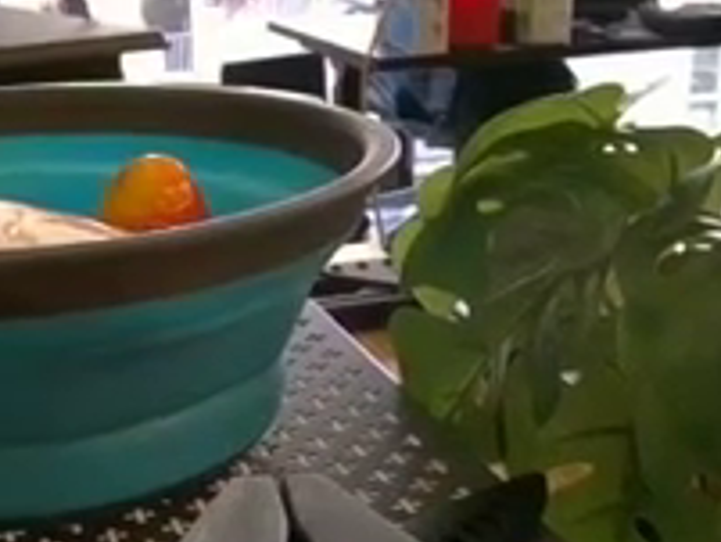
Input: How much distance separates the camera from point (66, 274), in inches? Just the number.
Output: 8.4
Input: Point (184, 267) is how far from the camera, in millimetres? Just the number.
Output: 229
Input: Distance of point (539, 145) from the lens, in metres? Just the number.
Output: 0.346
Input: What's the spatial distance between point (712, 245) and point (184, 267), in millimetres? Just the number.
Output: 133
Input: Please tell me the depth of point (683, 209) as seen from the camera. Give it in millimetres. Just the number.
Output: 300
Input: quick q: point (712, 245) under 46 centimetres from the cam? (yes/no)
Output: Yes
